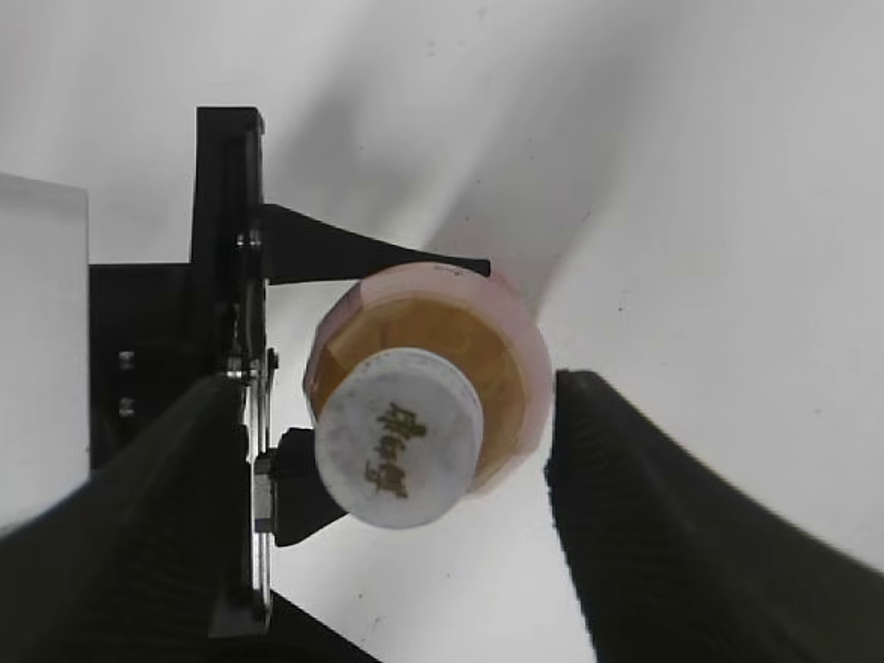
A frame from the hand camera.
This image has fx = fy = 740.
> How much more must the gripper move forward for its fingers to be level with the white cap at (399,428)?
0.6 centimetres
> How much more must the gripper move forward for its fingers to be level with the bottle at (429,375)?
1.3 centimetres
